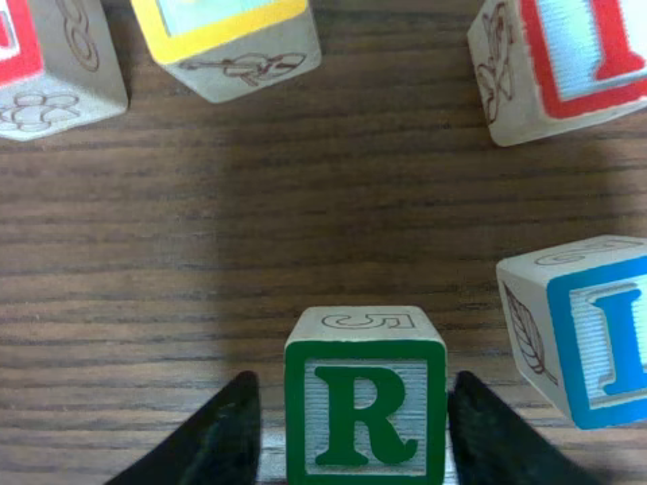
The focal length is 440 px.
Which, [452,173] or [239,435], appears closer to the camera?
[239,435]

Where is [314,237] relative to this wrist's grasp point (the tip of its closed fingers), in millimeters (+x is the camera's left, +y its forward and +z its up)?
(7, 14, 35)

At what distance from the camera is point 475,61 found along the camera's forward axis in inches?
4.05

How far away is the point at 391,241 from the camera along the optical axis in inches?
4.26

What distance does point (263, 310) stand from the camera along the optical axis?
0.112 m

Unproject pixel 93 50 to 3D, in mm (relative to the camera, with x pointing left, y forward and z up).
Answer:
(51, 99, 43)

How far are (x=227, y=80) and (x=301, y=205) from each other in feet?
0.108

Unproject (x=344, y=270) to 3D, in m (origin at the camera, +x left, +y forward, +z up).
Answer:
(-0.005, 0.109, -0.007)

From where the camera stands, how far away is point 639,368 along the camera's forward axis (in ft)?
0.250

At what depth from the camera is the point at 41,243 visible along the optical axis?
11.5cm

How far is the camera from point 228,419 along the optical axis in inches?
3.05

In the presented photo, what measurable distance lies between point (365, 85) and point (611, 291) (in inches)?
2.76

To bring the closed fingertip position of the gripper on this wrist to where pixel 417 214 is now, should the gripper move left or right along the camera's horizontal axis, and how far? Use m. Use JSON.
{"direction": "right", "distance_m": 0.018}

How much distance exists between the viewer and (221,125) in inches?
4.31

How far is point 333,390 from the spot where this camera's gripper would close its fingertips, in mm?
18

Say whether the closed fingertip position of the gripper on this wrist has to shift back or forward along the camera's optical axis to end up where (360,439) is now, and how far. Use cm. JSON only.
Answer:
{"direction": "back", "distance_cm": 1.7}

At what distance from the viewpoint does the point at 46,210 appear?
114 mm

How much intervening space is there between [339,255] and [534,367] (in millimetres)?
51

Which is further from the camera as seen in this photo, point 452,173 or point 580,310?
point 452,173

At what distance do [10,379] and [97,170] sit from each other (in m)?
0.059

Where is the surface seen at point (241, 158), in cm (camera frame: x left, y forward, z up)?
(2.0, 11.0, 2.1)

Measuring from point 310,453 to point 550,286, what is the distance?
0.053 m

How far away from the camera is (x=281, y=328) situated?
11.1 cm

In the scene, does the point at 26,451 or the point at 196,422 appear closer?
the point at 196,422
